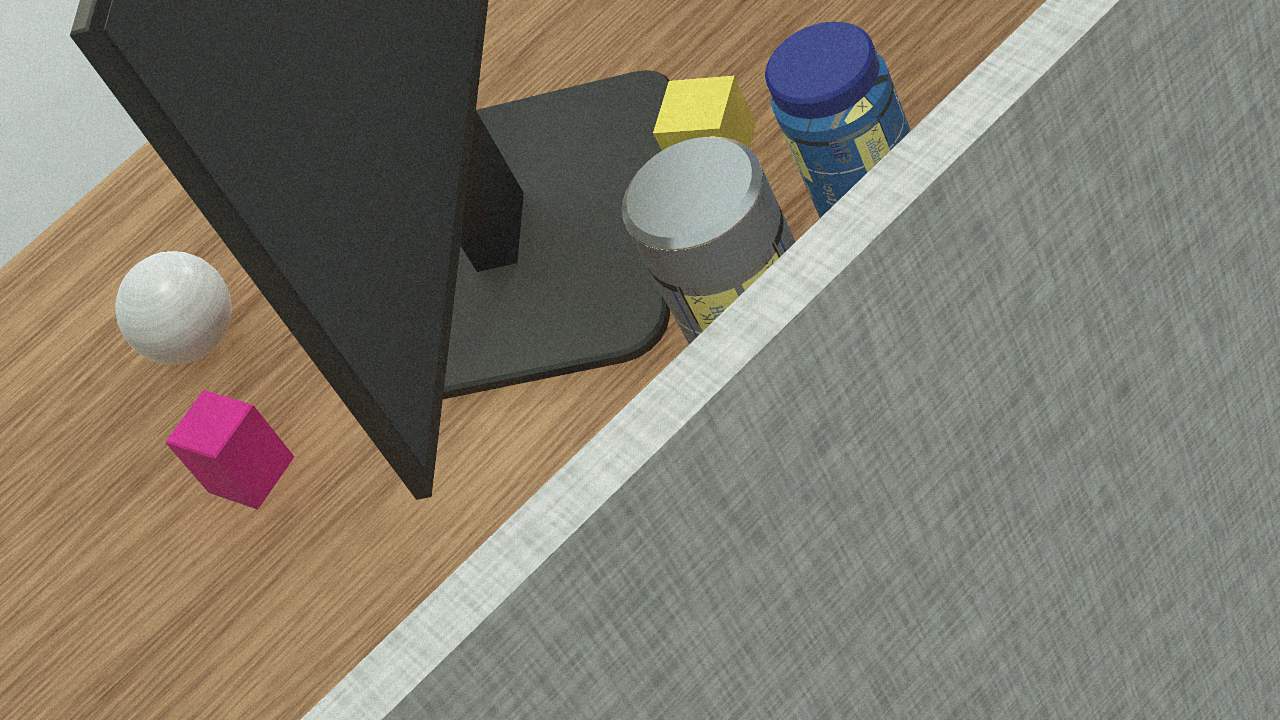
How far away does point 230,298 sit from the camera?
130.5 centimetres

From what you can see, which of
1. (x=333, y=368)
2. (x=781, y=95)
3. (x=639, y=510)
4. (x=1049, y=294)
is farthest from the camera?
(x=781, y=95)

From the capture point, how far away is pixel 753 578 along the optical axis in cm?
66.7

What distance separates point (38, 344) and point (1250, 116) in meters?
0.868

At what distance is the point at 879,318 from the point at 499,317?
1.978ft

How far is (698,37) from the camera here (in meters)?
1.337

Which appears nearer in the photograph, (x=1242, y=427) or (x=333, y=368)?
(x=1242, y=427)

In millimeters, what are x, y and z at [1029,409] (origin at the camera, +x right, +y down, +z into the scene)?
(127, 16, 724)

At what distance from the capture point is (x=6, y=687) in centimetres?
120.6

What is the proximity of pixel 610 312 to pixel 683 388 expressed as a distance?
58.6 cm

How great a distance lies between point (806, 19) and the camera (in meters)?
1.313

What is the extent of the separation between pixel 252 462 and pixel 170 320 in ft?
0.373

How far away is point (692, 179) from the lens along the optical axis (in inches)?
43.37

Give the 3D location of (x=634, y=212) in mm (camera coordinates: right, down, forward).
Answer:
(-3, -73, 1102)

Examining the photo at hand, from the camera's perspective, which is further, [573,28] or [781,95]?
[573,28]

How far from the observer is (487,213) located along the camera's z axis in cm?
122.5

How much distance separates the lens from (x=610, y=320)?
47.37 inches

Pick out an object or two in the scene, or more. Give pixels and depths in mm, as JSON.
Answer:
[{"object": "monitor", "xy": [382, 188], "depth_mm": 1062}, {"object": "block", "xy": [230, 449], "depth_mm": 1193}]
